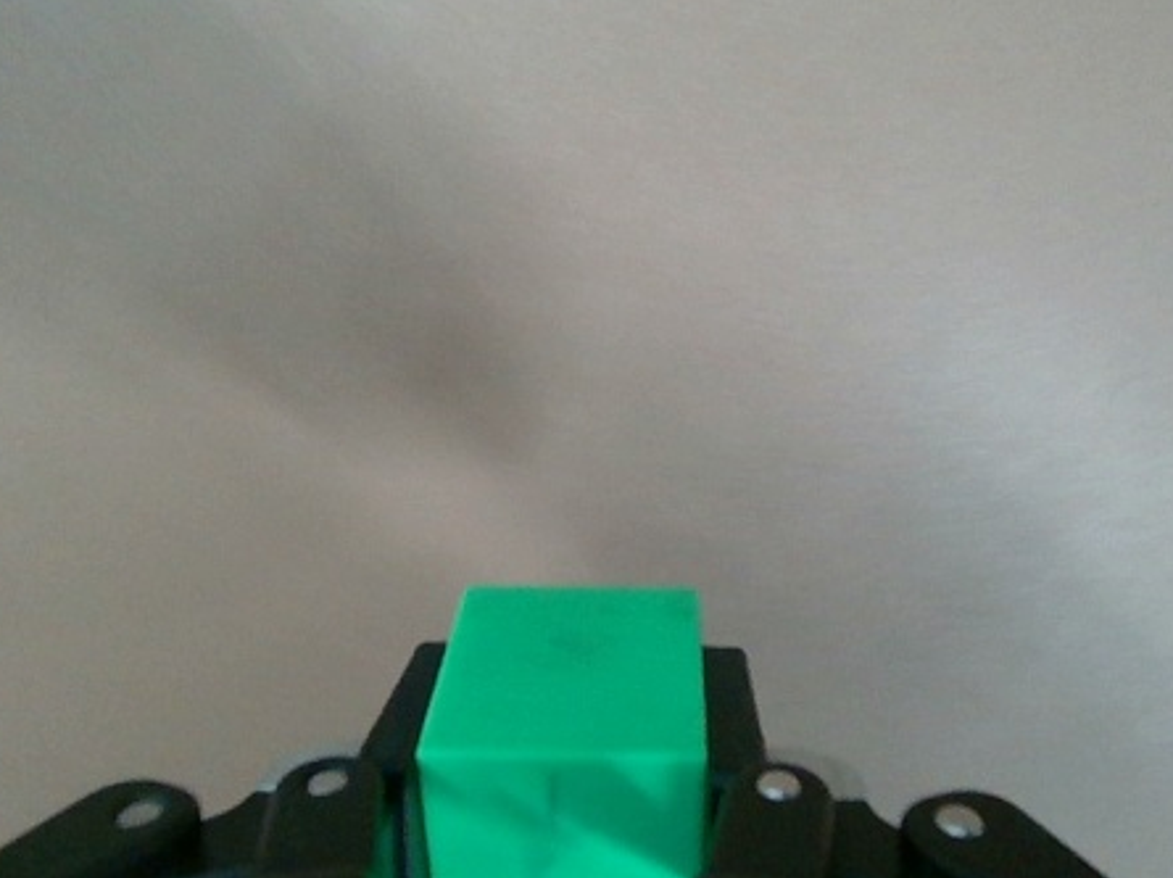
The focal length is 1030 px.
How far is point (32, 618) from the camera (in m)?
0.247
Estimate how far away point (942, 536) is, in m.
0.241
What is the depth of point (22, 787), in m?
0.259
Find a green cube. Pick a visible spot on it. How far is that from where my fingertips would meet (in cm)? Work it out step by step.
Where the fingertips would meet: at (579, 748), depth ≈ 16.4 cm
Green cube: at (562, 747), depth ≈ 11.8 cm
Ahead = object depth - fingertip depth = 11.8 - 16.4 = -4.6 cm
Right of the fingertips ≈ 0.1 cm
Down from the fingertips ≈ -1.8 cm
Straight-line distance = √(ahead² + right² + down²) = √((-4.6)² + 0.1² + (-1.8)²) = 4.9 cm
